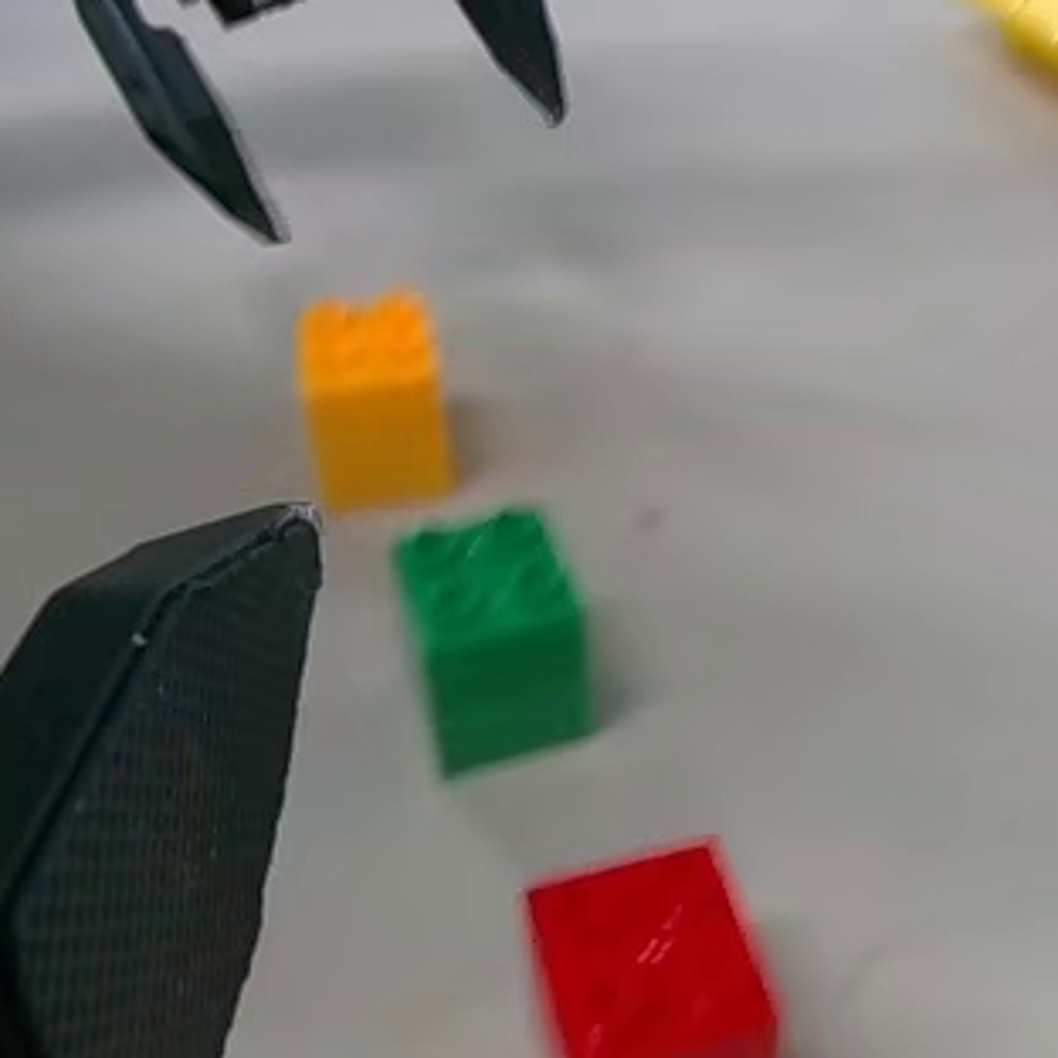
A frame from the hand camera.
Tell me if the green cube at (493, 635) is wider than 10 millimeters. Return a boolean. true
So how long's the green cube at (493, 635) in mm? 45
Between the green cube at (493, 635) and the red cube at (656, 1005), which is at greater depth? green cube
